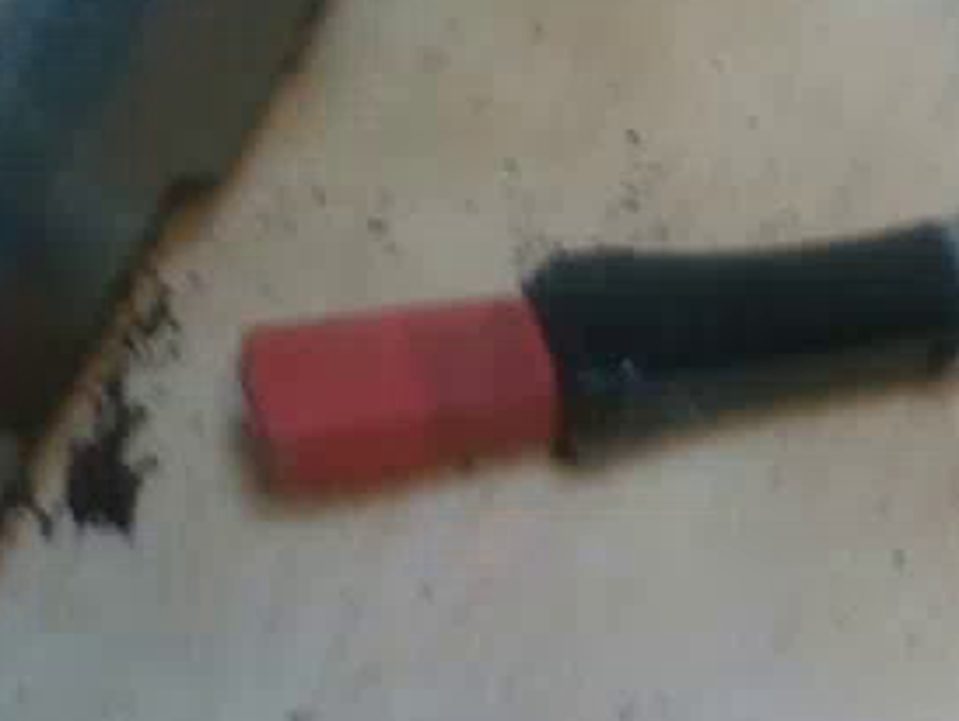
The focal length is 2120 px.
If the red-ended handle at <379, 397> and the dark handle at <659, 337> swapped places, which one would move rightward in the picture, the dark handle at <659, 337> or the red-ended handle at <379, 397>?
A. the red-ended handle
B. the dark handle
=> A.
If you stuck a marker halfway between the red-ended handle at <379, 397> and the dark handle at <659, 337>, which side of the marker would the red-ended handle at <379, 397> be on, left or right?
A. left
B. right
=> A.
